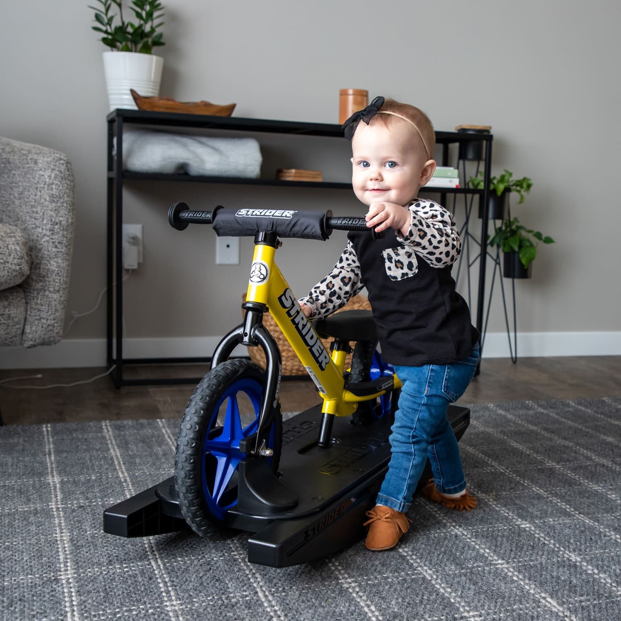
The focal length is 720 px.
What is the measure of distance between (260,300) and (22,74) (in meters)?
1.60

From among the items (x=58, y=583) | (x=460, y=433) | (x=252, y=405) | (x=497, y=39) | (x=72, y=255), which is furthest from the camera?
(x=497, y=39)

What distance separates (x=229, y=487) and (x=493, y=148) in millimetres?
2069

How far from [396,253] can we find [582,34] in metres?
2.08

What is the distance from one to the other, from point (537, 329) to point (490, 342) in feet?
0.77

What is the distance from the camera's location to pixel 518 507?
139cm

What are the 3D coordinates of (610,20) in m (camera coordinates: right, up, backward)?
(1.19, 1.15, -2.87)

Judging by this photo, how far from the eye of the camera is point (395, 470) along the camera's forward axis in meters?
1.24

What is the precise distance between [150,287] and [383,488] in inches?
58.2

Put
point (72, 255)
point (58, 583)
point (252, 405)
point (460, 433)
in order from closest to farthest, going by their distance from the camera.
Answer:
point (58, 583), point (252, 405), point (460, 433), point (72, 255)

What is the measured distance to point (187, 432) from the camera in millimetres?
1043

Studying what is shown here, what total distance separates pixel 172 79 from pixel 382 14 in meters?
0.80

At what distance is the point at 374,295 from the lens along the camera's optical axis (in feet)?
4.27

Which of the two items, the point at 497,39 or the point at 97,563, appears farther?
the point at 497,39

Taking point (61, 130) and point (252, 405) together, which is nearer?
point (252, 405)

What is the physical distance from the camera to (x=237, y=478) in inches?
45.4

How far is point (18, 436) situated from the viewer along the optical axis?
1675 mm

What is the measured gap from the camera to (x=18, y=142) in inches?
77.3

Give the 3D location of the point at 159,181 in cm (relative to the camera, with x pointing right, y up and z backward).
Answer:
(-47, 40, -224)

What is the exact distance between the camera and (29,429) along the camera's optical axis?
173 centimetres

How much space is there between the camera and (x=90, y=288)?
244cm

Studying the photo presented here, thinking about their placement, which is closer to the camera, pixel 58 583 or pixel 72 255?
pixel 58 583

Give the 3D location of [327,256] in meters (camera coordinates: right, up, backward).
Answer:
(0.06, 0.20, -2.67)
